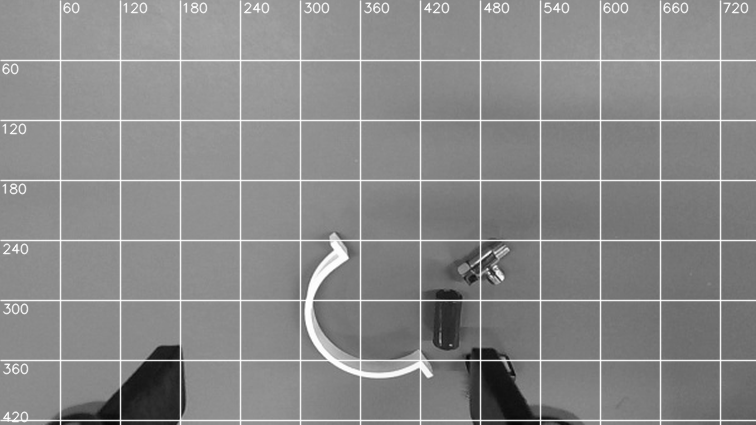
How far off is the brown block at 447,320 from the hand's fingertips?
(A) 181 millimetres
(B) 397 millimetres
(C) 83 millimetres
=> (B) 397 millimetres
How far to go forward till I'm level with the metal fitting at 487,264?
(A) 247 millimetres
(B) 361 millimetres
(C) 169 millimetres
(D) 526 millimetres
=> (B) 361 millimetres
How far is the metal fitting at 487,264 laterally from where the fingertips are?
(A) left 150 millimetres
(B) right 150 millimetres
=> (B) right 150 millimetres
